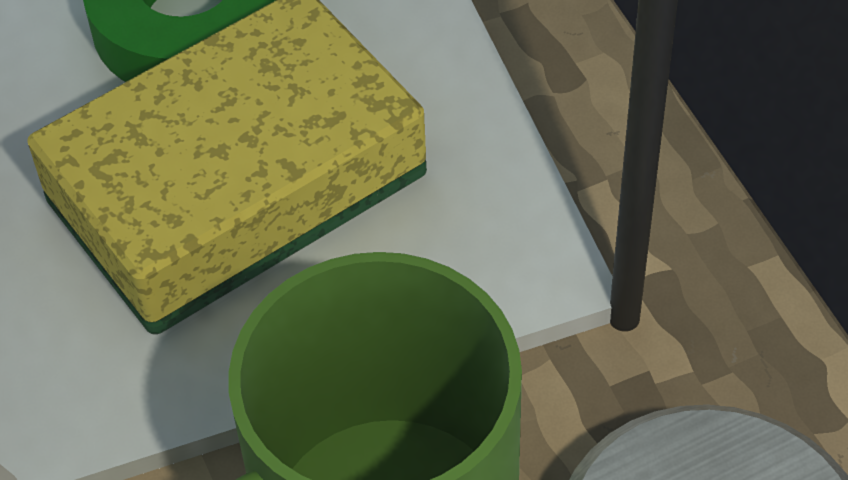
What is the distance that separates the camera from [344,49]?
584mm

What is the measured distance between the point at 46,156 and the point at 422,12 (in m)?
0.145

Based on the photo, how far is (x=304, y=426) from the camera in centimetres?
53.1

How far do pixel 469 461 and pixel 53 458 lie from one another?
5.91 inches

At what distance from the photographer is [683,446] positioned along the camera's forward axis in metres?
0.505

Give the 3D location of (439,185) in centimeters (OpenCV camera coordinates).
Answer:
(0.5, -1.7, 59.3)

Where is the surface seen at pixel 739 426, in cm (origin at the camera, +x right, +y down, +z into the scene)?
(8.6, 5.1, 50.8)

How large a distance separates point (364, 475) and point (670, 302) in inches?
4.38

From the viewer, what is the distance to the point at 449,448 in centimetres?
54.2

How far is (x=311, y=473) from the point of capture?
1.767ft

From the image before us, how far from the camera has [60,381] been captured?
55.4cm

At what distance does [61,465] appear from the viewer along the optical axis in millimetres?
537

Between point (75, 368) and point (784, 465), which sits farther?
point (75, 368)

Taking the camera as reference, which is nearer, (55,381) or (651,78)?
(651,78)

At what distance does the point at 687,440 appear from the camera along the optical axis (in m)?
0.506

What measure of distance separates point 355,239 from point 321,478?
0.269ft

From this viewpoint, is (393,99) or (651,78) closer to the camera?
(651,78)
